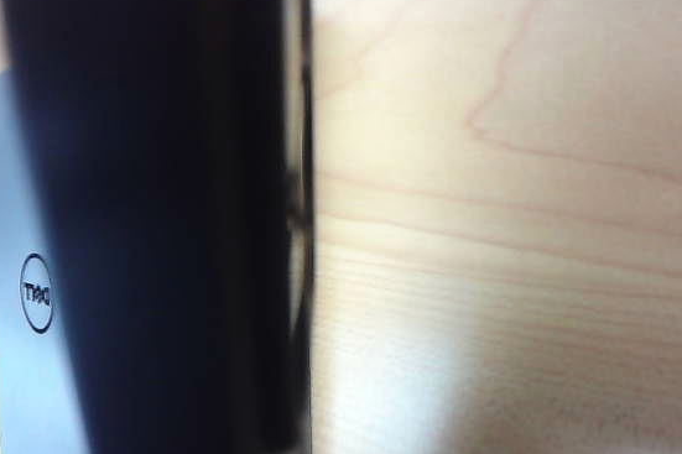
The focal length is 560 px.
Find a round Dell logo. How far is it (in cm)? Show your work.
Location: (35, 277)
Endpoints: (32, 254), (39, 332)
Size in the image = sqrt((39 - 32)^2 + (332 - 254)^2) = 78 px
Real size: about 4.1 cm
Distance = focal length * real size / size in the image = 560 * 4.1 / 78 = 29.4 cm
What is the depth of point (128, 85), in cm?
22.7
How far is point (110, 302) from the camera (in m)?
0.246
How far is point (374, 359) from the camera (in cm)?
17.3
